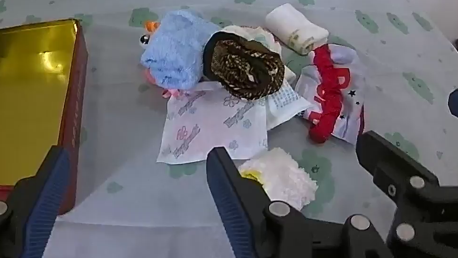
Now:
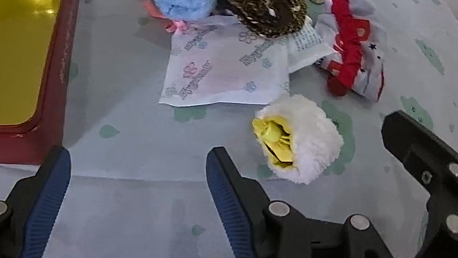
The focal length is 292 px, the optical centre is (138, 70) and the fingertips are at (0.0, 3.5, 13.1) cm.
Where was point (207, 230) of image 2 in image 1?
out of view
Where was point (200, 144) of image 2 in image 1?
[192, 196]
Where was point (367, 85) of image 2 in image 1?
[346, 130]
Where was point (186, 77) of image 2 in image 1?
[179, 139]
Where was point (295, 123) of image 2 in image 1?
[268, 176]
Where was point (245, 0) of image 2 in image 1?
[227, 70]
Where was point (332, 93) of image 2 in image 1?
[313, 141]
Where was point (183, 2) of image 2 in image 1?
[174, 74]
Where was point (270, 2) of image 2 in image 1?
[250, 69]
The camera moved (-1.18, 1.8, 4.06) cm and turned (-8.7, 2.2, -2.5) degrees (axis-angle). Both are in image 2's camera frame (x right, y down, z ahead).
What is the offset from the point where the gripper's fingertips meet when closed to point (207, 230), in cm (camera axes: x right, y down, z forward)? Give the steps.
Same point in image 1: out of view, so can't triangulate
Estimated depth ≈ 15.8 cm
Right of the camera ≈ 4.3 cm
Down from the camera ≈ 9.9 cm
Offset = (right, down, depth) - fingertips = (4.3, 9.9, 15.8) - (0.0, 3.5, 13.1) = (4.3, 6.4, 2.7) cm
Between the fingers? no
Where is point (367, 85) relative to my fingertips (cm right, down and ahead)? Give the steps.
Same point in image 1: (346, 130)
Lens distortion: too large to triangulate
Estimated depth ≈ 19.9 cm
Right of the camera ≈ 20.3 cm
Down from the camera ≈ 1.3 cm
Offset = (right, down, depth) - fingertips = (20.3, 1.3, 19.9) - (0.0, 3.5, 13.1) = (20.3, -2.2, 6.8) cm
Between the fingers? no
